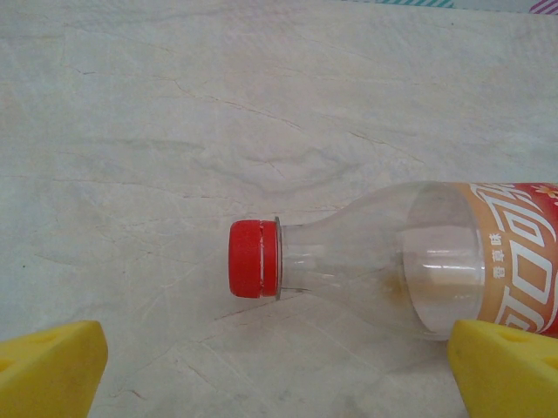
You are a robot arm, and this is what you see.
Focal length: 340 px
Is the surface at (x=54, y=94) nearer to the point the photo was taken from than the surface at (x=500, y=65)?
Yep.
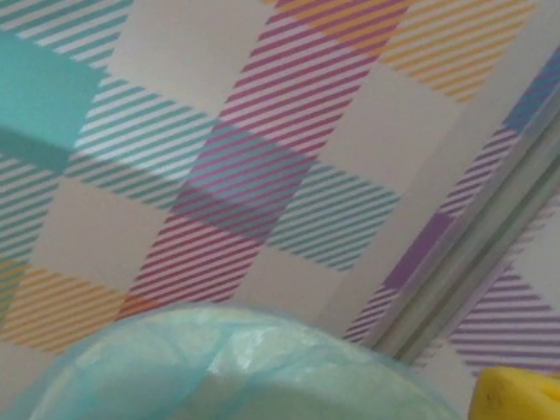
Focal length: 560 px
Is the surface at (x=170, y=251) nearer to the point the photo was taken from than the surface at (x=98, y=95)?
Nope.
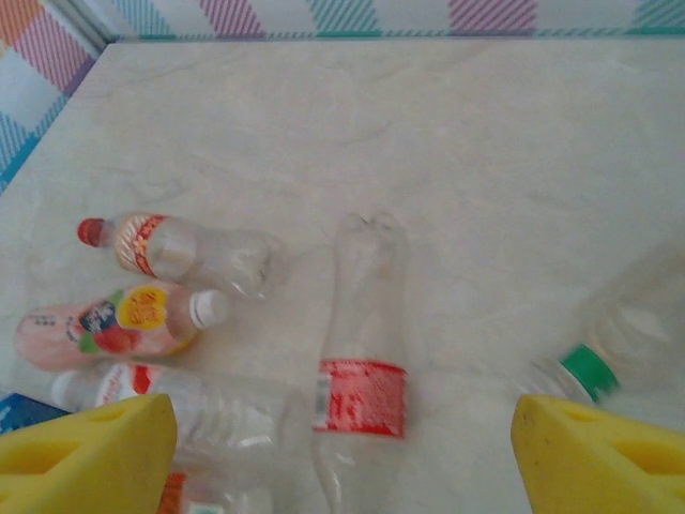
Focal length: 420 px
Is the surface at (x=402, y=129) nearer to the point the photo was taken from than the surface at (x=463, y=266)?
Nope.
